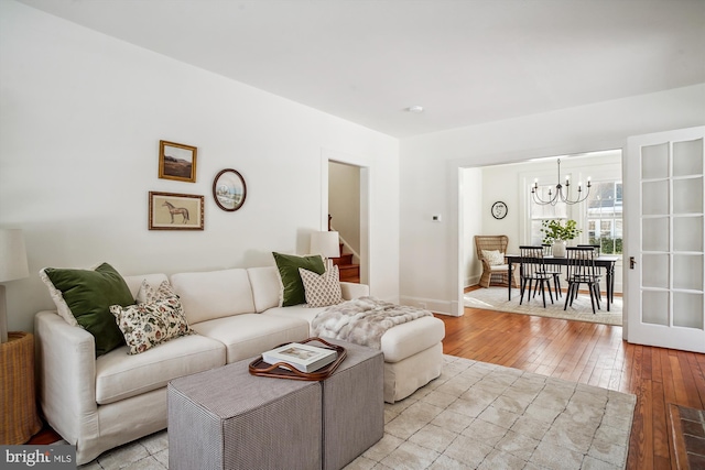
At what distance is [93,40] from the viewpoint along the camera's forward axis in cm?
271

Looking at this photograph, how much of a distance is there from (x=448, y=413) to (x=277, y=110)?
10.7 feet

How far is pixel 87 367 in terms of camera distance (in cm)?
186

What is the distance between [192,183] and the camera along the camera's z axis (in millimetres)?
3303

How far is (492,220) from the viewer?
27.8 feet

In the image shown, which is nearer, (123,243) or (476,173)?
(123,243)

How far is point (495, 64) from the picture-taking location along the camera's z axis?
127 inches

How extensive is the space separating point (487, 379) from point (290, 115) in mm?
3233

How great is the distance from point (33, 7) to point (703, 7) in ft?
14.1

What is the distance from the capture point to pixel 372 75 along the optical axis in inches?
136

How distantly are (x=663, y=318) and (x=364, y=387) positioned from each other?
12.0ft

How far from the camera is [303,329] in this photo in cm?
295

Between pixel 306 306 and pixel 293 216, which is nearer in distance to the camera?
pixel 306 306

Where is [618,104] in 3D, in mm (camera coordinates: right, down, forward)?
(2887, -1422, 4098)

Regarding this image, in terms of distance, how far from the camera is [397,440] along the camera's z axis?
6.84 ft

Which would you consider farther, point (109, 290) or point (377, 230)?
point (377, 230)

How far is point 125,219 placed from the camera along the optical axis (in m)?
2.87

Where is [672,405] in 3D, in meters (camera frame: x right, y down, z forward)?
(2.15, 1.15, 2.54)

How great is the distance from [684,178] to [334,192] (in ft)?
16.9

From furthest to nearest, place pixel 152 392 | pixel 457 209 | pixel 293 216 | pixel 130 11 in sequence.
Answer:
pixel 457 209 → pixel 293 216 → pixel 130 11 → pixel 152 392

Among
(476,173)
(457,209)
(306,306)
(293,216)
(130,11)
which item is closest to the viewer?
(130,11)

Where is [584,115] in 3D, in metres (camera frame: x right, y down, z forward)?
(2.64, -1.37, 4.29)

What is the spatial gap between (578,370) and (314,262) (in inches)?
98.1
